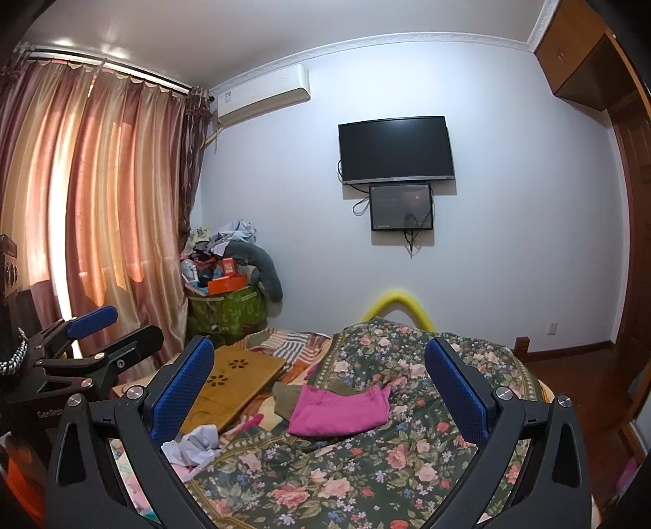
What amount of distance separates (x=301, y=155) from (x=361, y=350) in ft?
4.747

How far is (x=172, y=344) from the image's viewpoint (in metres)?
1.506

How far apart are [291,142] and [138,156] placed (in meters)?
1.191

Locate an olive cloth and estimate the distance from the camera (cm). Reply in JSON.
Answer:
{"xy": [287, 401], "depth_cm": 63.3}

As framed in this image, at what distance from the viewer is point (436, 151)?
4.309ft

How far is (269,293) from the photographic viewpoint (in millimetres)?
1824

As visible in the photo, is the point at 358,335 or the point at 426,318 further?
the point at 426,318

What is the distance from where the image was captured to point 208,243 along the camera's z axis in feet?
6.324

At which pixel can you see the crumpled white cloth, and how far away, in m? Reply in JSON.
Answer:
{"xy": [195, 445], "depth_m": 0.448}

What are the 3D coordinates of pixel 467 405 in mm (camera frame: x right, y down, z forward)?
(56, 51, 72)

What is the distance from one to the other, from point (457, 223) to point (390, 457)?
1.435 meters

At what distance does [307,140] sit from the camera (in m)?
1.677

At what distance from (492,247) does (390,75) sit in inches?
54.88

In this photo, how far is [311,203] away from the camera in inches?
68.54

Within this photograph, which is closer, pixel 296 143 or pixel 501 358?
pixel 501 358

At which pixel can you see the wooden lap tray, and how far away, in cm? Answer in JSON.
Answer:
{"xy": [240, 378], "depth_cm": 80.7}

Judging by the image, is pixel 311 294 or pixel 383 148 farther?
pixel 311 294

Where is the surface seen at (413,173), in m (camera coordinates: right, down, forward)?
(0.589, -0.593, 1.389)

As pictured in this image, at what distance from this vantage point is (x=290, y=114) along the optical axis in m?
1.693

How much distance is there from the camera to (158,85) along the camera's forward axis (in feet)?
4.526
